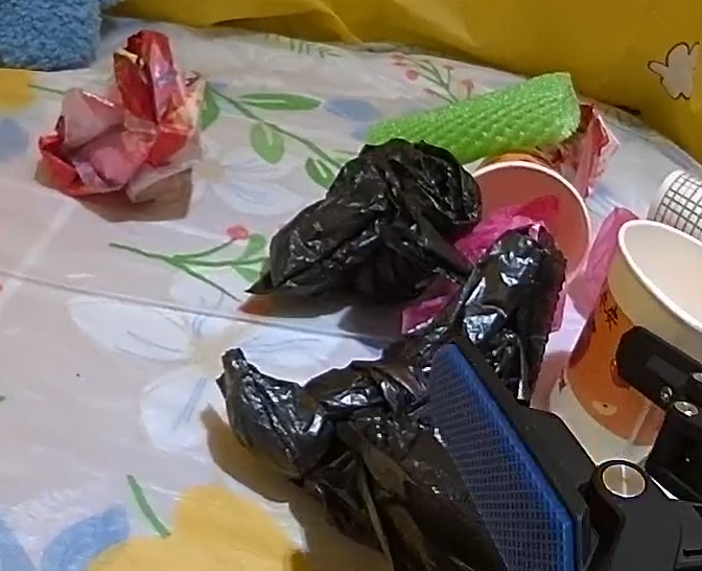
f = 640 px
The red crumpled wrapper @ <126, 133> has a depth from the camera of 260 millimeters.
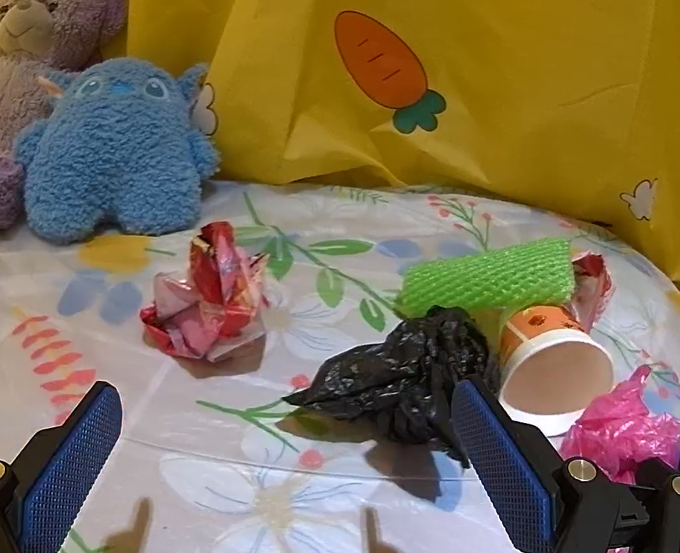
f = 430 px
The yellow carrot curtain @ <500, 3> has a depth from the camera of 352 millimeters.
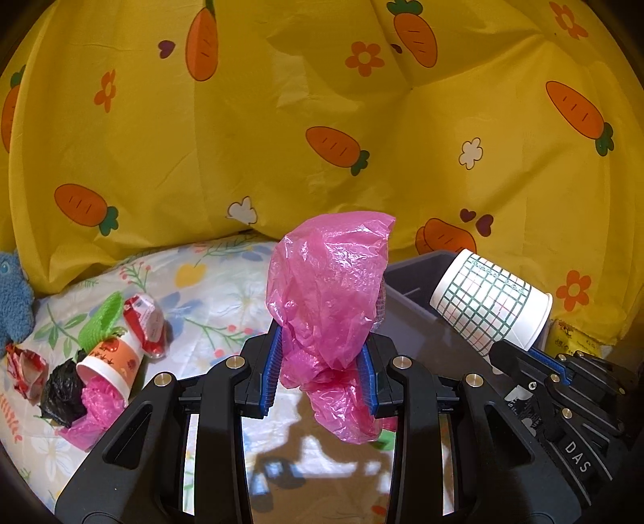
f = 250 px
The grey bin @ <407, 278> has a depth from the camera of 352 millimeters.
